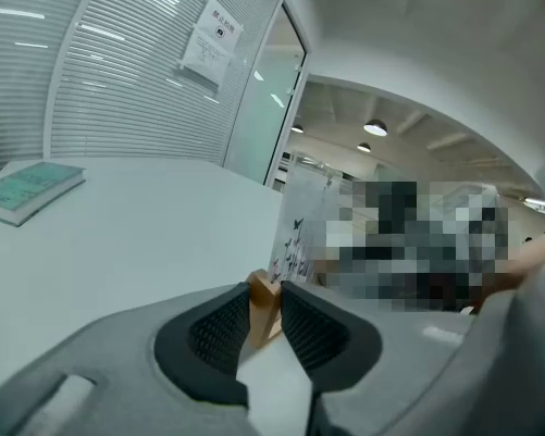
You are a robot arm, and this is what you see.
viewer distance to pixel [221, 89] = 858mm
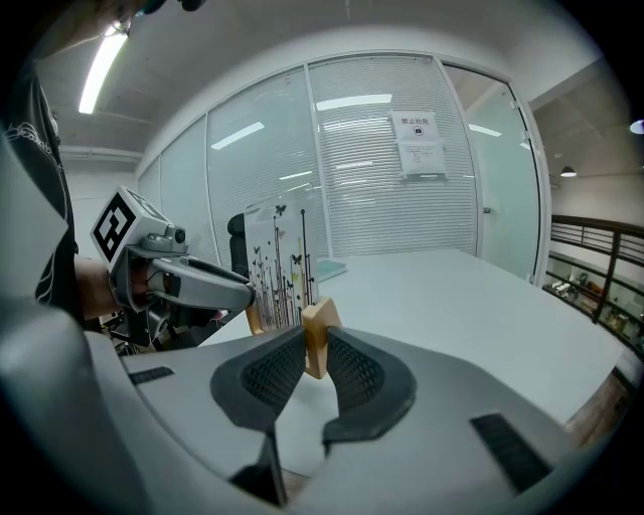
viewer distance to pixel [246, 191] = 1124mm
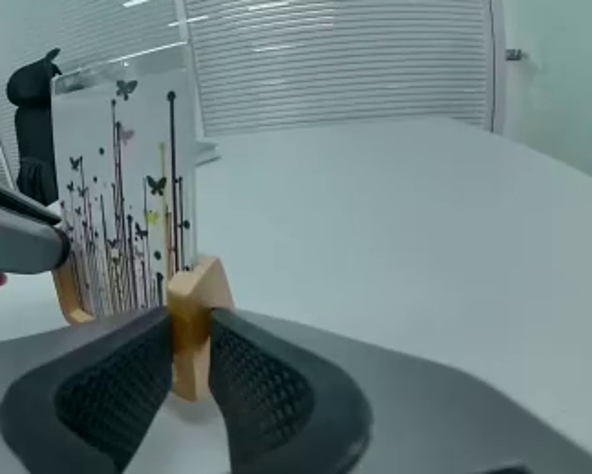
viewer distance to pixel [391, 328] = 224mm
